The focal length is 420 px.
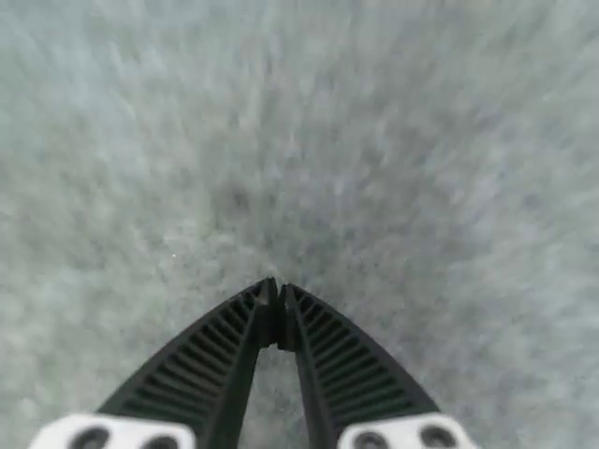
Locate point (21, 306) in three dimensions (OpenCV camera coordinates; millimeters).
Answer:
(-94, 26, 138)

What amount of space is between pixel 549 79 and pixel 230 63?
0.11 m

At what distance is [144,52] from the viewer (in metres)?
0.15

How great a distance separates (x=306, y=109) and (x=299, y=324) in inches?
2.98

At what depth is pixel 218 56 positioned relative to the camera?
150 millimetres

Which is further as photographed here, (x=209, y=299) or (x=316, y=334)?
(x=209, y=299)

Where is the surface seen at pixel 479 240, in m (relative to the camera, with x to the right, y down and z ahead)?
(0.056, 0.005, 0.140)

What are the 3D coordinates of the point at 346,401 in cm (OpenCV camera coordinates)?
(0.7, 3.4, 8.2)

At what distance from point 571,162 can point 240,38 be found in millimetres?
122

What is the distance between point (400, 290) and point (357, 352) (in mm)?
45

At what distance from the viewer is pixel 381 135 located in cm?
14.4

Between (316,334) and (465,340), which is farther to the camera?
(465,340)

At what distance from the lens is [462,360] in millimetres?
135

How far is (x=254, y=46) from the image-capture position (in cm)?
15.0

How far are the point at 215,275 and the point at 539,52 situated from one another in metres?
0.14

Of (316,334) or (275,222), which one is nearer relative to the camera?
(316,334)

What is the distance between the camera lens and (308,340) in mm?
102

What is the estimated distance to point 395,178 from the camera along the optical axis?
0.14 metres

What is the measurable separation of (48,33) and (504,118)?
16.4cm

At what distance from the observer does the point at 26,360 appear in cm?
13.6

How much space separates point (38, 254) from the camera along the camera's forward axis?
0.14 metres
